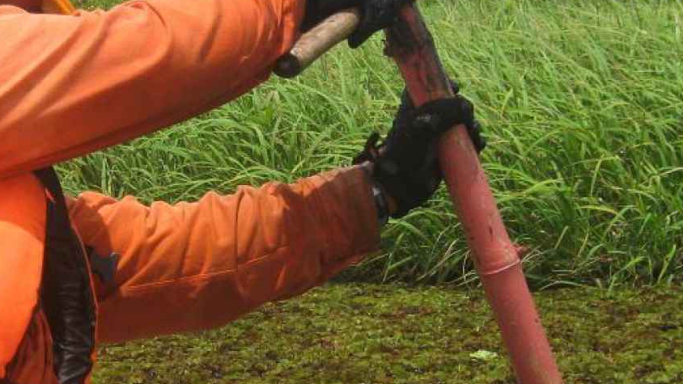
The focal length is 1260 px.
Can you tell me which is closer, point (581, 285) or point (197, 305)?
point (197, 305)

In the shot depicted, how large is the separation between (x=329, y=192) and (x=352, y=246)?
11cm

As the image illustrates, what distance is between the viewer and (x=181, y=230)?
87.3 inches

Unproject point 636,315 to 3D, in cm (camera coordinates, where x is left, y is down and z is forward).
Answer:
(-86, 36, 381)

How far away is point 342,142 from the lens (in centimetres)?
481

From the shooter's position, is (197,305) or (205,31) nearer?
(205,31)

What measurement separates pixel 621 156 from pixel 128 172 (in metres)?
2.02

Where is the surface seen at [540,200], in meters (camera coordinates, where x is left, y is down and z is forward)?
(-0.66, 0.03, 4.27)

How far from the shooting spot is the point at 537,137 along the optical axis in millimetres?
4488

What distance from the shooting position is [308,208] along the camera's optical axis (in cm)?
226

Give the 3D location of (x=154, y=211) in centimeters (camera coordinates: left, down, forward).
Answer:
(33, 4, 224)

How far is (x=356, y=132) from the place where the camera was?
4.84m

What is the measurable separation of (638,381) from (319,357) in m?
0.93

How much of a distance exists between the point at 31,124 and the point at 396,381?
202cm

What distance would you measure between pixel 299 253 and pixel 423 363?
137 centimetres

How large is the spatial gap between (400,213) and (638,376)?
50.6 inches

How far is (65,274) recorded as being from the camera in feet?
5.79

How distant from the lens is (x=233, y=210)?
225 cm

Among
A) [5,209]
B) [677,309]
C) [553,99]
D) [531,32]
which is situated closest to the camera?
[5,209]

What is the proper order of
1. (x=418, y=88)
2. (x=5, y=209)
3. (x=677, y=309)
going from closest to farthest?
(x=5, y=209) → (x=418, y=88) → (x=677, y=309)

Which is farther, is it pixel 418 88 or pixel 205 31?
pixel 418 88

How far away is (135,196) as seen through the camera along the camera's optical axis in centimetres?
522

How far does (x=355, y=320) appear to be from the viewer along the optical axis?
4.07 meters
